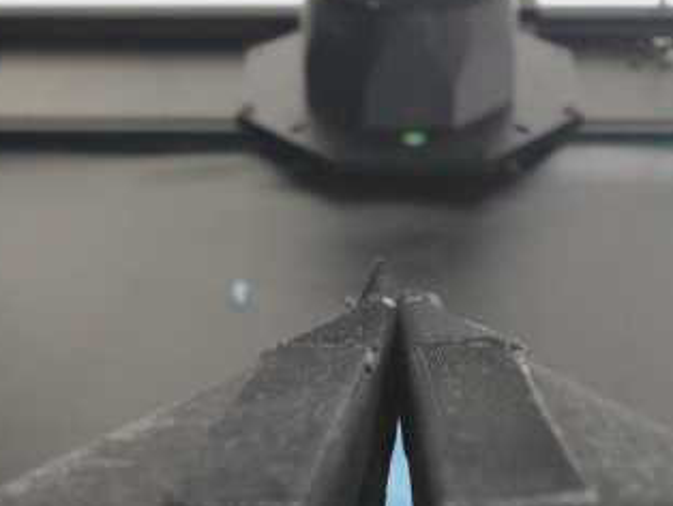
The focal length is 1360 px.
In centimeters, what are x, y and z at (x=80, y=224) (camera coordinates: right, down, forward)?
(-13.9, -1.6, 75.5)

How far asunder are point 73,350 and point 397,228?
0.191m

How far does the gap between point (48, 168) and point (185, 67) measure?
167mm

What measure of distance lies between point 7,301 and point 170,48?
0.336m

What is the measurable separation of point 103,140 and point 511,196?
0.828 feet

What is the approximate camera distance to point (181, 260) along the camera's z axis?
717 millimetres

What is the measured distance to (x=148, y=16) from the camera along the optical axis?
988mm

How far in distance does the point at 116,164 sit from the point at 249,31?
0.215 meters

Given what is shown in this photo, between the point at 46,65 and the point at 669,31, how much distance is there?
44.1cm

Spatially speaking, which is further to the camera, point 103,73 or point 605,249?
point 103,73

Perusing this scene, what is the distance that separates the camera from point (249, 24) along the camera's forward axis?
0.986 meters

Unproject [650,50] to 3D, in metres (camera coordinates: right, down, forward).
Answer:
(0.224, -0.145, 0.965)

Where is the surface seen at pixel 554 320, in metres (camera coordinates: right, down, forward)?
(0.106, 0.033, 0.662)

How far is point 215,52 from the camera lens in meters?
0.966

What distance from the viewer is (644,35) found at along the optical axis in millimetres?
977

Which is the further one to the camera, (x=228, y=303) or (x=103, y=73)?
(x=103, y=73)

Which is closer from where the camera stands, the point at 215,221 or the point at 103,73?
the point at 215,221

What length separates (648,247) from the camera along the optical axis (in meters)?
0.717

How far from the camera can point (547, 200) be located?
767 millimetres

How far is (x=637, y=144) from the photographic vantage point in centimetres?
82.6

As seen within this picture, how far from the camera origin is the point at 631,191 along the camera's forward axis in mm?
772
